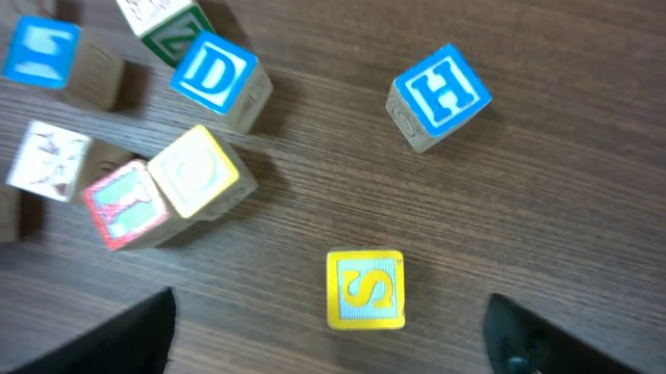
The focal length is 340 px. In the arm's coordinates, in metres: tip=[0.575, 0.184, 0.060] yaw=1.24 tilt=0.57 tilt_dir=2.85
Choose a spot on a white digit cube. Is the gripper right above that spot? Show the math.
White digit cube: at (63, 160)
Going straight down, the gripper lands at: (331, 289)
Offset right in the picture: about -0.115 m
Offset up in the picture: about 0.051 m
Picture right, in the arm's axes = (cos(yaw), sin(yaw)) = (cos(1.24), sin(1.24)) = (0.325, 0.946)
Picture up, in the arm's axes = (-sin(yaw), cos(yaw)) = (-0.946, 0.325)
Move = offset right * picture right + offset up * picture up = -0.115 * (0.325, 0.946) + 0.051 * (-0.946, 0.325) = (-0.086, -0.092) m
Goal = tip + move = (0.575, 0.184) + (-0.086, -0.092) = (0.489, 0.092) m
Distance to move = sqrt((-0.086)^2 + (-0.092)^2) = 0.126 m
Lined up (within 0.02 m)? 0.126 >= 0.02, so no
